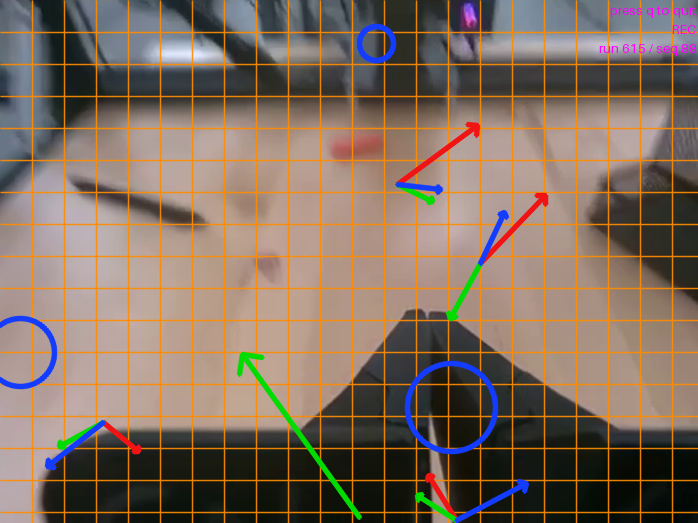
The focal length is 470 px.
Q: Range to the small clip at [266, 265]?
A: Around 34.2 centimetres
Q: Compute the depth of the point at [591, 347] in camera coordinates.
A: Around 26.8 centimetres
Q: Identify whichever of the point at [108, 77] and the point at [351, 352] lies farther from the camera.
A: The point at [108, 77]
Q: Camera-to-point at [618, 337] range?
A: Around 27.2 centimetres
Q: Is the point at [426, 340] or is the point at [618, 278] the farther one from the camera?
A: The point at [618, 278]
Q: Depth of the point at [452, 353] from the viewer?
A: Around 8.0 centimetres
